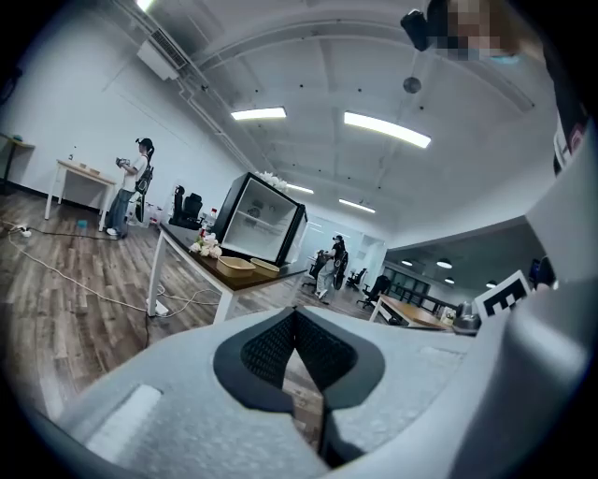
- What's the range from the camera to point (360, 274)?
A. 3.43 meters
B. 5.17 meters
- B
- Quick one: point (341, 159) nearer the lens than point (187, 158)?
A. No
B. Yes
- A
- How far is point (239, 194) from me, looking through this camera?
A. 0.73 meters
B. 1.21 meters
- A
- I need the depth offset of point (334, 203) relative to point (379, 141), please.
A. 1.58 meters
B. 0.83 meters
C. 5.68 meters
D. 2.99 meters
- D
- How long would a straight line from point (269, 185) to point (379, 141) be?
A. 2.17 meters
B. 3.23 meters
- B
